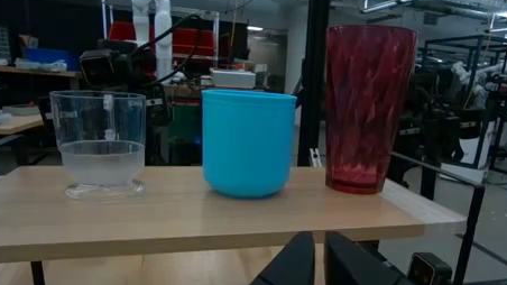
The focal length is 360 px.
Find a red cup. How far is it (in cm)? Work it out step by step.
Pixel: (370, 49)
Opposite edges: (367, 193), (372, 26)
Size in pixels = sqrt((372 - 367)^2 + (193 - 26)^2) = 167 px
Physical size ≈ 15.6 cm
Distance = focal length * physical size / size in pixels = 360 * 15.6 / 167 = 33.6 cm
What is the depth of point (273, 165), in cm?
32.0
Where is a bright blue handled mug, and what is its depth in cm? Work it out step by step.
Pixel: (248, 117)
Opposite edges: (243, 196), (249, 91)
Size in pixels = sqrt((249 - 243)^2 + (196 - 91)^2) = 105 px
Physical size ≈ 8.9 cm
Distance = focal length * physical size / size in pixels = 360 * 8.9 / 105 = 30.5 cm
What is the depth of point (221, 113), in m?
0.302
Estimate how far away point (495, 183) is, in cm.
449.8
